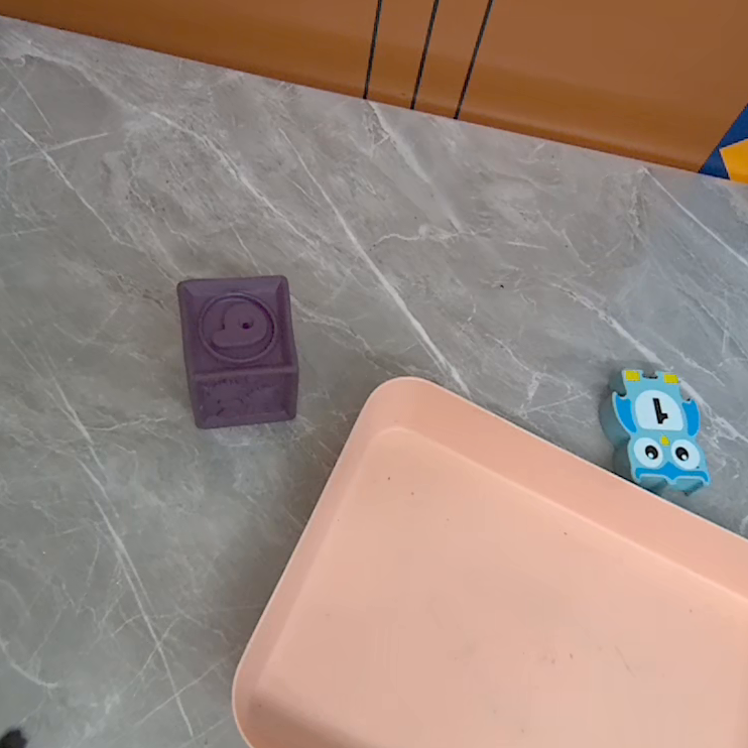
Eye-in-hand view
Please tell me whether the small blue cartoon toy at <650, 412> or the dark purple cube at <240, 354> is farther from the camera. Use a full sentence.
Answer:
Of the small blue cartoon toy at <650, 412> and the dark purple cube at <240, 354>, the one with the larger depth is the small blue cartoon toy.
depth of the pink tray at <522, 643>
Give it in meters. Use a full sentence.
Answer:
The estimated depth of the pink tray at <522, 643> from the camera is 0.346 m.
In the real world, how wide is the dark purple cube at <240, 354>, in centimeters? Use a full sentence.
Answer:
The breadth of the dark purple cube at <240, 354> is about 5.3 cm.
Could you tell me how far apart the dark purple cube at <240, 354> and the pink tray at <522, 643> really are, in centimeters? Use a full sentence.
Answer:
The pink tray at <522, 643> lies at a distance from the dark purple cube at <240, 354> of about 19.7 cm.
